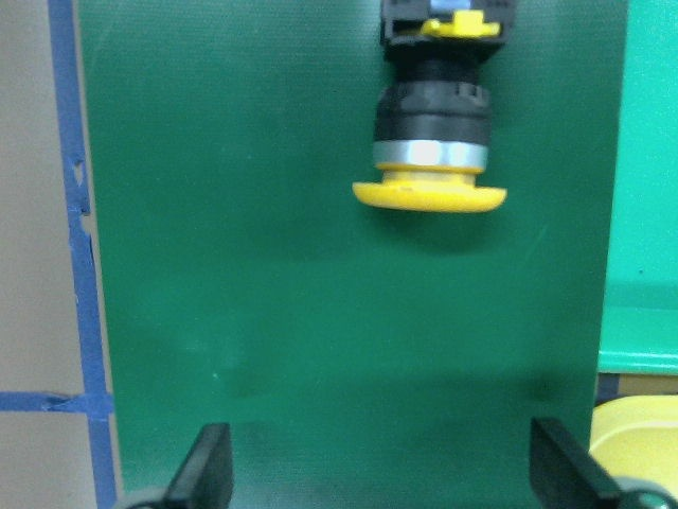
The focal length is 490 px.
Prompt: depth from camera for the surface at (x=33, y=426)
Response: 23.1 centimeters

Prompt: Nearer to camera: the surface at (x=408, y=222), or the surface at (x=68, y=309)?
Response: the surface at (x=408, y=222)

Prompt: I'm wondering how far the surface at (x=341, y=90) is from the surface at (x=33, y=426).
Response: 21.5 centimeters

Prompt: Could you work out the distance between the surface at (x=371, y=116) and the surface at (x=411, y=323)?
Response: 6.2 centimeters

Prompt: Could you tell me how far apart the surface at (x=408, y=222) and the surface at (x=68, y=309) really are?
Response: 16.6 centimeters

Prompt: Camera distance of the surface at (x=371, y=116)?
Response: 13.7 centimeters

